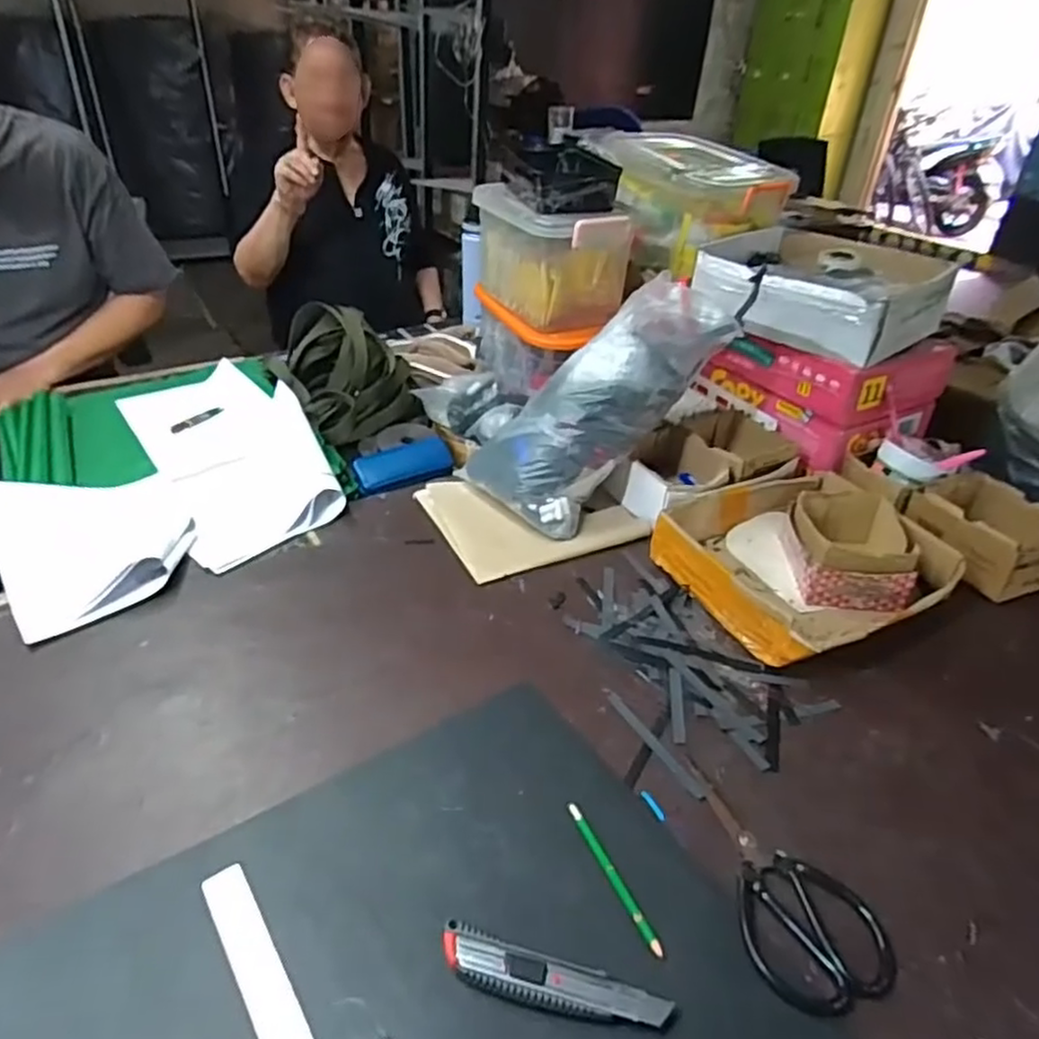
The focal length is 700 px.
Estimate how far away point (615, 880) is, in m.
0.574
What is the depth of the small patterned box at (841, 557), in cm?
90.4
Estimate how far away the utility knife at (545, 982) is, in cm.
50.0
